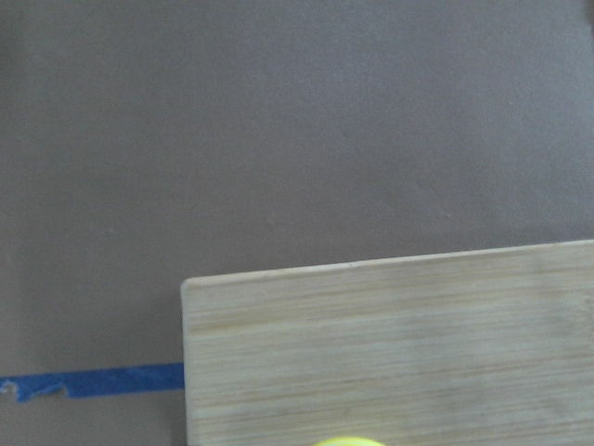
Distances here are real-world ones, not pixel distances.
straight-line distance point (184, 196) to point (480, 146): 13.2 centimeters
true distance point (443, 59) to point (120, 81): 14.8 centimeters
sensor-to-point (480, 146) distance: 19.1 centimeters
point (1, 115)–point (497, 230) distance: 22.2 centimeters
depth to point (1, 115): 18.8 centimeters
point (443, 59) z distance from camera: 19.9 centimeters
